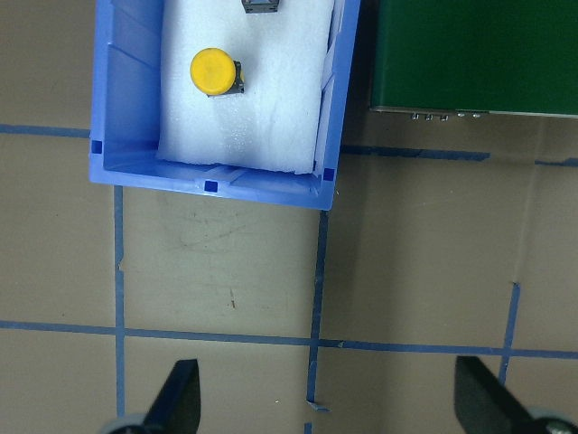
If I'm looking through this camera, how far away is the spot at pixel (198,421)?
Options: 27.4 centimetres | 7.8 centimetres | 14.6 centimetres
14.6 centimetres

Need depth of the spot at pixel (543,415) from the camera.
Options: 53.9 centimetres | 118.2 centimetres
53.9 centimetres

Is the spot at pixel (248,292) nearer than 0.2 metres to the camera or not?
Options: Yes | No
No

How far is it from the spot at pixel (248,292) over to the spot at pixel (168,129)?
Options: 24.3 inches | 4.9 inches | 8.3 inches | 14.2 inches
8.3 inches

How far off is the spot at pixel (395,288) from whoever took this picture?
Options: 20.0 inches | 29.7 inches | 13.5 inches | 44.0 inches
20.0 inches

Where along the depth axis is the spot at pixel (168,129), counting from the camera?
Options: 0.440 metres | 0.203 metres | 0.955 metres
0.440 metres

